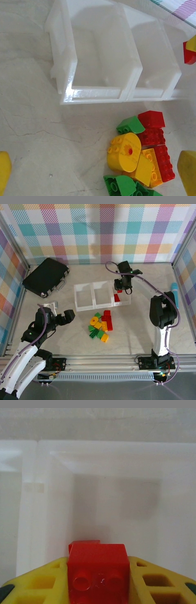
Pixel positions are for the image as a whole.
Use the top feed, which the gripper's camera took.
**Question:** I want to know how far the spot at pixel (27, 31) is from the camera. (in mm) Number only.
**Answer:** 274

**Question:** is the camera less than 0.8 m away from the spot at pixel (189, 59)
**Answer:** Yes.

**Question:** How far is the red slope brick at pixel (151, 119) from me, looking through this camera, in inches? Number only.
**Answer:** 12.7

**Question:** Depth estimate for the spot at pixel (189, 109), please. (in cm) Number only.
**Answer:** 47.6

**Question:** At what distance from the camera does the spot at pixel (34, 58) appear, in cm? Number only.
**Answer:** 26.4

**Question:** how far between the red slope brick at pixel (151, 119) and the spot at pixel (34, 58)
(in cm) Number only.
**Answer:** 23.7

